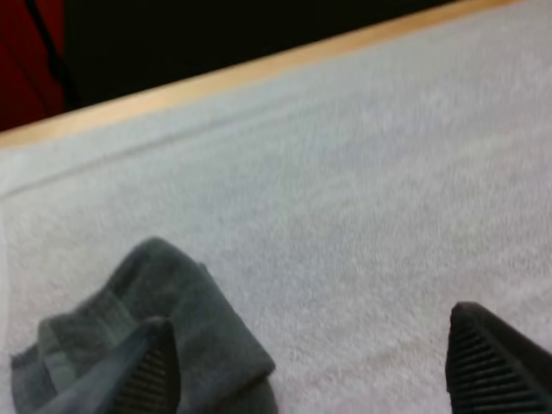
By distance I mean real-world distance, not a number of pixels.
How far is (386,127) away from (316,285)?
16.4cm

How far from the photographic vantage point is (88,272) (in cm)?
36.7

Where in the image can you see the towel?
(200, 326)

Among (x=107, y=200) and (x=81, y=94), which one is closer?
(x=107, y=200)

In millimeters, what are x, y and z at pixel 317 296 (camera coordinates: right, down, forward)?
(18, 49, 323)

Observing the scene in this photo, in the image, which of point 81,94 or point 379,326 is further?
point 81,94

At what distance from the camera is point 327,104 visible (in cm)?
45.7

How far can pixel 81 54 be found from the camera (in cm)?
110.3

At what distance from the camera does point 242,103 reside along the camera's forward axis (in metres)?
0.48

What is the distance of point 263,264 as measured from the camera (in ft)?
1.14

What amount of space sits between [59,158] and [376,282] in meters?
0.30

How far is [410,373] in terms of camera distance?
0.923ft

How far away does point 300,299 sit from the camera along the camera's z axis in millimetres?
323

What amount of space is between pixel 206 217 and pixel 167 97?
0.17m

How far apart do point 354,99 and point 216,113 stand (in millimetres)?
123

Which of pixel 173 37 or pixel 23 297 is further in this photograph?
pixel 173 37

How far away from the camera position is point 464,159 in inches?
15.31

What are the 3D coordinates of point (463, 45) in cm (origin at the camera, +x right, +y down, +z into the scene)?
(16.5, -16.1, 49.8)
